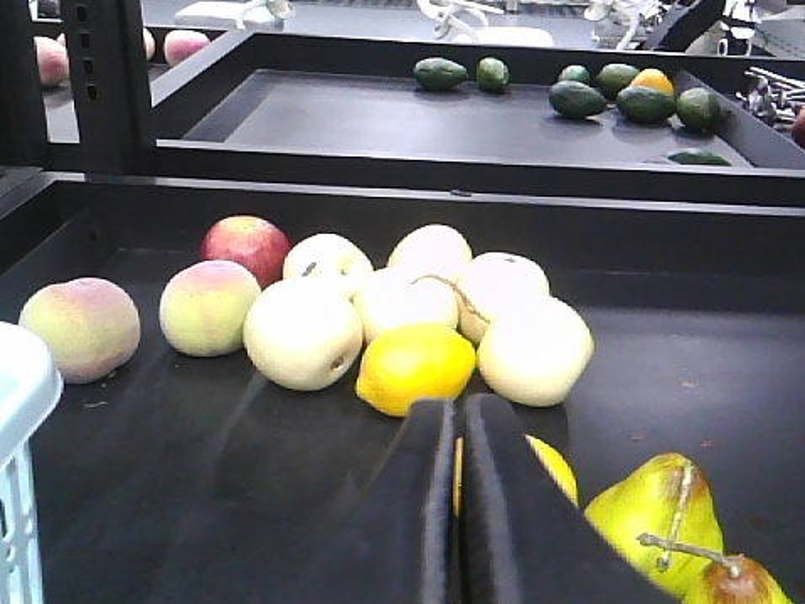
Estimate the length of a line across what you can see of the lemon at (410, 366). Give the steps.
True size ≈ 9.0 cm
Endpoints: (356, 387), (473, 344)
Apparent size = √((473 − 356)² + (387 − 344)²) = 125 px
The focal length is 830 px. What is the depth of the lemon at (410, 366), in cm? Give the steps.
Distance from the camera = focal length × true size ÷ apparent size = 830 × 9.0 ÷ 125 = 59.8 cm
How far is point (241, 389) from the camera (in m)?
0.623
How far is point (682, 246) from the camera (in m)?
0.834
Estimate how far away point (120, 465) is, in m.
0.539
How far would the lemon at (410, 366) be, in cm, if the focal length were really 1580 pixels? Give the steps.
Distance from the camera = focal length × true size ÷ apparent size = 1580 × 9.0 ÷ 125 = 113.8 cm
